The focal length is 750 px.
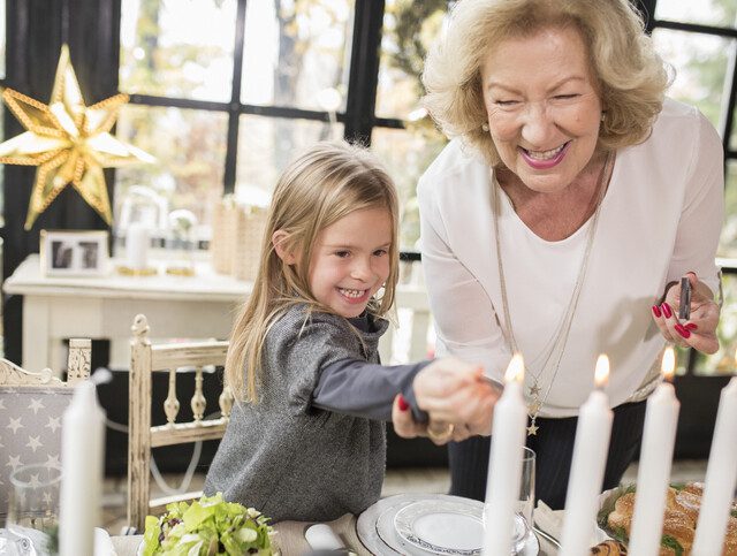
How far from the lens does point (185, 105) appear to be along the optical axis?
273 centimetres

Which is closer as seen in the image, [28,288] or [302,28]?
[28,288]

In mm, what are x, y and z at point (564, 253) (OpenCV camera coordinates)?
(397, -49, 1526)

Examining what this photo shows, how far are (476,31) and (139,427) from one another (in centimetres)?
97

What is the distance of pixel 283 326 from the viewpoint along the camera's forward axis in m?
1.25

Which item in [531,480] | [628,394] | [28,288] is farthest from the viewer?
[28,288]

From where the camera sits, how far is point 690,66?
327 centimetres

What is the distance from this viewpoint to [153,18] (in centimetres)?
267

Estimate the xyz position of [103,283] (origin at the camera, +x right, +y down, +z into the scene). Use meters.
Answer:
(-0.83, 0.02, 2.37)

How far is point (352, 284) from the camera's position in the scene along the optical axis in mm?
1356

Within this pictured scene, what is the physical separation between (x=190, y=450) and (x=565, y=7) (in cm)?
231

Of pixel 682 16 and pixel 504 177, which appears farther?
pixel 682 16

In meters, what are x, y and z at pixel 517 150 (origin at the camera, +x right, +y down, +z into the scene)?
(0.28, -0.24, 1.39)

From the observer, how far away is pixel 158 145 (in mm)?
2791

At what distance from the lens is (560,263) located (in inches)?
60.3

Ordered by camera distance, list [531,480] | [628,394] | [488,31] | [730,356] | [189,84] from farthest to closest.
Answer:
[730,356] → [189,84] → [628,394] → [488,31] → [531,480]

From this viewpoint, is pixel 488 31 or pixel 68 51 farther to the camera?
pixel 68 51

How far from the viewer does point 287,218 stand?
4.64ft

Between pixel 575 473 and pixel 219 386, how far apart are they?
2.47 metres

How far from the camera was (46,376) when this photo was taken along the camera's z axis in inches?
53.6

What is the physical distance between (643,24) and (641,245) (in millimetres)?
439

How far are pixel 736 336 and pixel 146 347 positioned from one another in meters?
2.97

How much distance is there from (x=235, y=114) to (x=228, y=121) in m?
0.04
